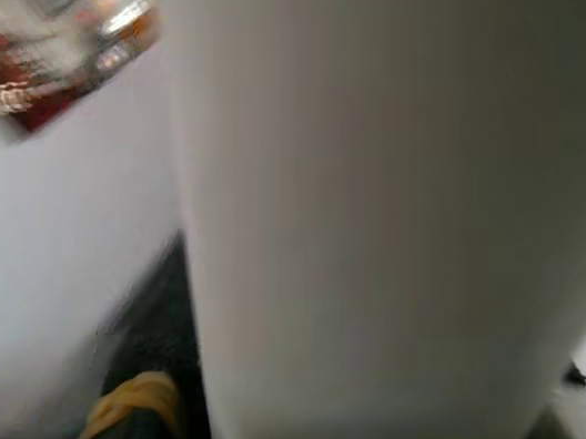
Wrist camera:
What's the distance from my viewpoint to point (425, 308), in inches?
Looks like 2.0 in.
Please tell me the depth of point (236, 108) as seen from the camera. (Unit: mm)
46 mm from the camera.
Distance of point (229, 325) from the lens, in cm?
Approximately 6.0 cm.
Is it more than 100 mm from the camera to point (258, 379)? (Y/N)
N
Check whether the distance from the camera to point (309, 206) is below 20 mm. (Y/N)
N
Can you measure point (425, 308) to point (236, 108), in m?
Approximately 0.031 m.
